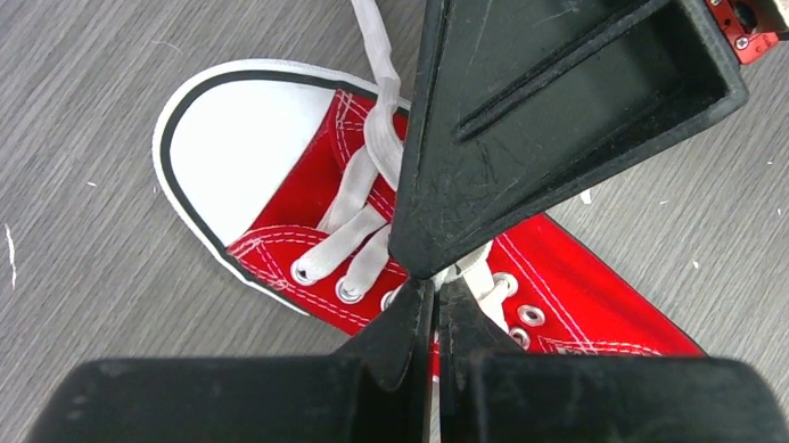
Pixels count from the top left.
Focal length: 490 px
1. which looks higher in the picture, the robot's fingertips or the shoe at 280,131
the shoe at 280,131
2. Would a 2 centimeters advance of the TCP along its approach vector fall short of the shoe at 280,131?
yes
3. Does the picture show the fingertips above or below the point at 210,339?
above
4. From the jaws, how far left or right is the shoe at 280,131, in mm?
51 millimeters left
